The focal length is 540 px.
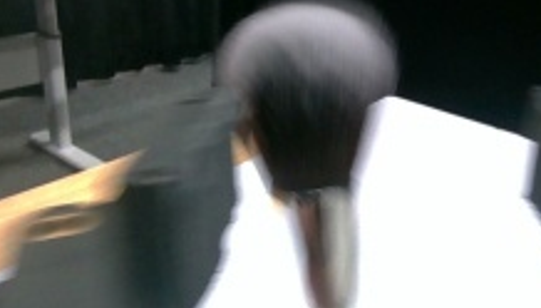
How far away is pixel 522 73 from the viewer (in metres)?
0.818

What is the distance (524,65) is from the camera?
81.3cm

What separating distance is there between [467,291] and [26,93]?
7.095 ft

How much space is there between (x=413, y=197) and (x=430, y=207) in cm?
1.6

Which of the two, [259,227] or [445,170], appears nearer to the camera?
[259,227]

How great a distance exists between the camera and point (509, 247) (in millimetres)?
339

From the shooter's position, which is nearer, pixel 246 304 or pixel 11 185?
pixel 246 304

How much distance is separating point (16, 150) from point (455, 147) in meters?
1.713

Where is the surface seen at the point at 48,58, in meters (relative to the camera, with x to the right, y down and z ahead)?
(-0.635, -0.279, 1.668)

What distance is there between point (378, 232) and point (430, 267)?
4.4 centimetres

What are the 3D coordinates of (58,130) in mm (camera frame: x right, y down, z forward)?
(-647, -74, 1777)

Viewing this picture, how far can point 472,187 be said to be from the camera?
16.17 inches

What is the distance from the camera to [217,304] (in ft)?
0.917

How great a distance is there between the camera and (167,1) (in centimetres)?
256.9

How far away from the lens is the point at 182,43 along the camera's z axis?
2716mm

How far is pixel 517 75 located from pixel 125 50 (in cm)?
199.7

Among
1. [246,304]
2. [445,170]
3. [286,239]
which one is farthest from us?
[445,170]

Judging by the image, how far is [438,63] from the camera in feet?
3.151

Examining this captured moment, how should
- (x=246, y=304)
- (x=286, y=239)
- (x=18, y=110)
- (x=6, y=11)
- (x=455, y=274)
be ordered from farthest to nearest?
(x=18, y=110), (x=6, y=11), (x=286, y=239), (x=455, y=274), (x=246, y=304)

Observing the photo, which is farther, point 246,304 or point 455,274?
point 455,274

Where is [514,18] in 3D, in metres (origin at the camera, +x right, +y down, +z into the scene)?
(0.391, -0.217, 0.814)

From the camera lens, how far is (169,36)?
8.677 feet

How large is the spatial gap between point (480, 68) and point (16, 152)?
153.5 cm
